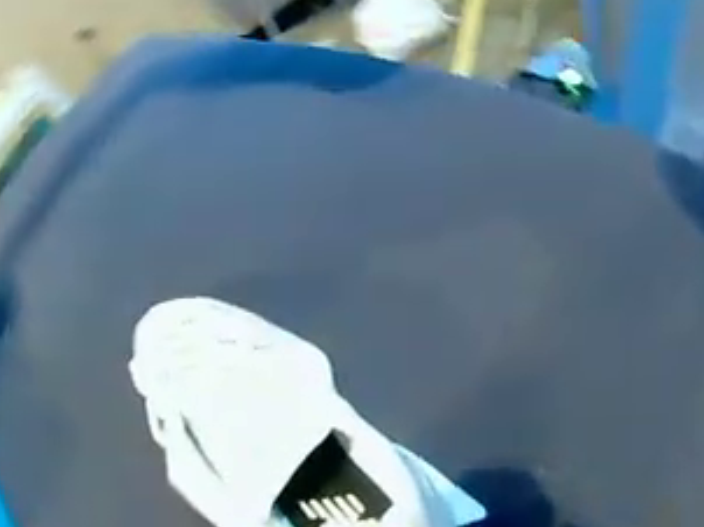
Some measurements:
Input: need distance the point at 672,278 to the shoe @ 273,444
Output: around 28.4 centimeters
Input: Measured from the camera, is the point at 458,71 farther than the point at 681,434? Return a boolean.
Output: true
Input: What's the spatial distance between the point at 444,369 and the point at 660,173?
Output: around 24.3 centimeters
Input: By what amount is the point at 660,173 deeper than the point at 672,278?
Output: around 5.0 centimeters
